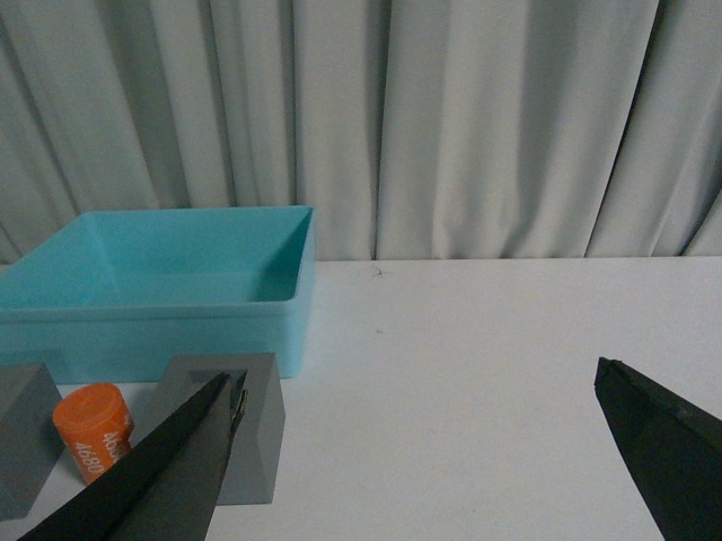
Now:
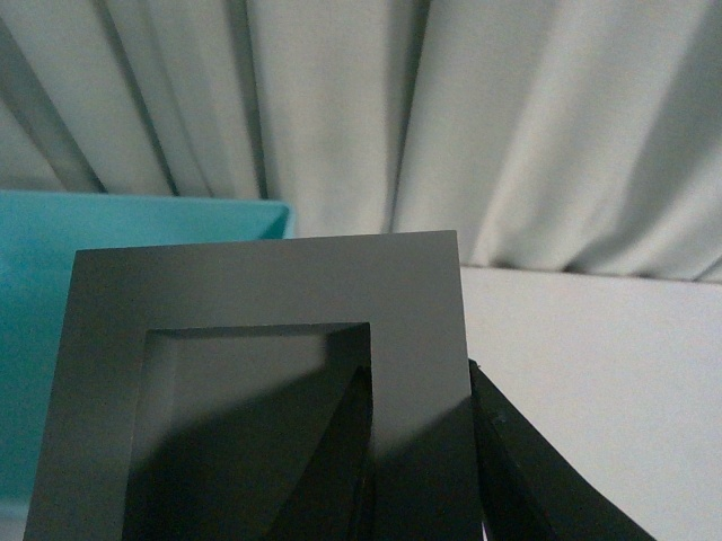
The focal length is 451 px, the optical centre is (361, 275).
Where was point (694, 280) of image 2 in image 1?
[584, 255]
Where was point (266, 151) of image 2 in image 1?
[298, 175]
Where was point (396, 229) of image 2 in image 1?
[379, 231]
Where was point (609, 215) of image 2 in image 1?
[514, 211]
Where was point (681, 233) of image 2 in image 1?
[561, 218]
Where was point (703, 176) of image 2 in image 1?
[555, 172]
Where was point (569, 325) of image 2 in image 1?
[503, 282]
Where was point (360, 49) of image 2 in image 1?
[350, 110]
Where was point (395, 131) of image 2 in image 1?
[372, 158]
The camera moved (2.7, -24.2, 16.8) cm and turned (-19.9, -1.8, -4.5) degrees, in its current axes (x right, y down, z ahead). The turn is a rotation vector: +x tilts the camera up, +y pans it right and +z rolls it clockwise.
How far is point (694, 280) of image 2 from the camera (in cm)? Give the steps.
Match in image 1: (584, 255)
Lens distortion: small
With the camera's turn undone = (584, 255) rotated by (19.9, 1.8, 4.5) degrees = (627, 108)
Shift in y = 108 - 280 = -172 px
Pixels from centre = 108 - 275 = -167 px
Depth = (focal length * move down - pixels from centre * move ahead) / shift = (451 * (-24.2) - (-167) * 16.8) / (-172) = (-10914.2 - (-2805.6)) / (-172) = -8108.6 / (-172) = 47.1 cm
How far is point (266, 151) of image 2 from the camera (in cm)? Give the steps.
Match in image 1: (298, 175)
Lens distortion: small
With the camera's turn undone = (298, 175) rotated by (19.9, 1.8, 4.5) degrees = (320, -15)
Shift in y = -15 - 151 = -166 px
Pixels from centre = -15 - 275 = -290 px
Depth = (focal length * move down - pixels from centre * move ahead) / shift = (451 * (-24.2) - (-290) * 16.8) / (-166) = (-10914.2 - (-4872)) / (-166) = -6042.2 / (-166) = 36.4 cm
